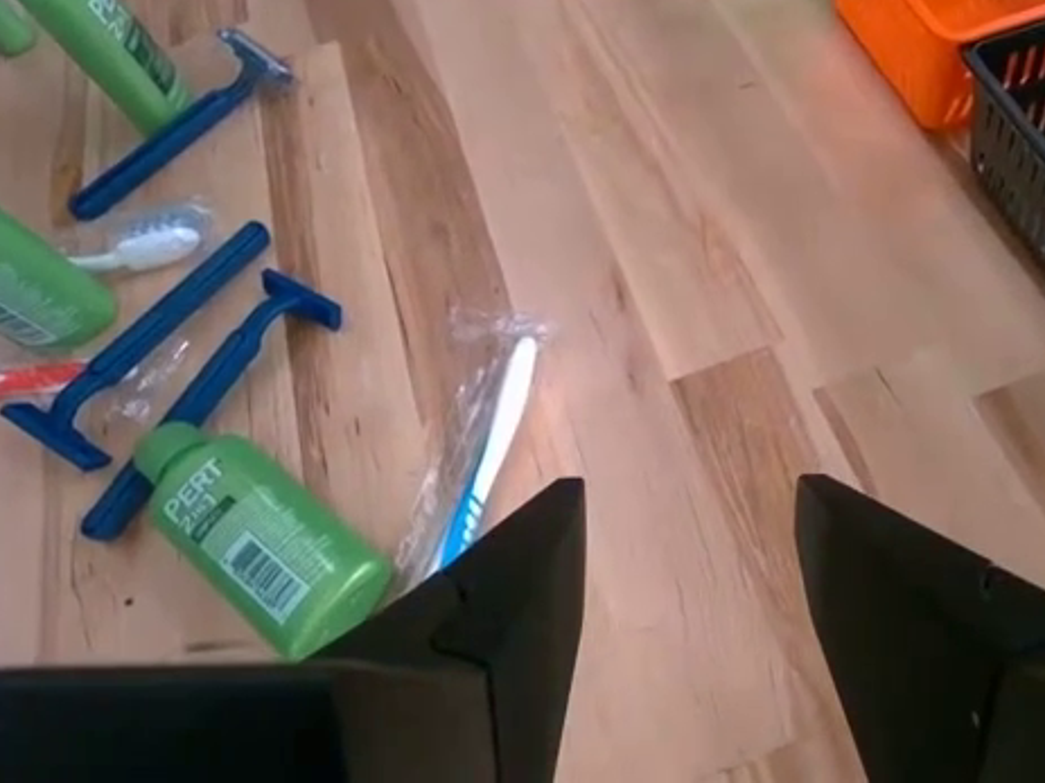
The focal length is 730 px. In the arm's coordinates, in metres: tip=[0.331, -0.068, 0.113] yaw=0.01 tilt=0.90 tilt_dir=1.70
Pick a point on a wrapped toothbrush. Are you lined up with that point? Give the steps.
Wrapped toothbrush: at (479, 432)
Going straight down, the gripper lands at: (731, 650)
Error right in the image ~ -0.081 m
Error up in the image ~ 0.072 m
Image right, in the arm's axes = (cos(yaw), sin(yaw)) = (cos(0.01), sin(0.01)) = (1.000, 0.010)
Image up, in the arm's axes = (-sin(yaw), cos(yaw)) = (-0.010, 1.000)
Move = error right * image right + error up * image up = -0.081 * (1.000, 0.010) + 0.072 * (-0.010, 1.000) = (-0.082, 0.071) m
New position = tip + move = (0.331, -0.068) + (-0.082, 0.071) = (0.249, 0.003) m
Length of the move = sqrt((-0.082)**2 + 0.071**2) = 0.108 m
Lined up (within 0.02 m)? 0.108 >= 0.02, so no
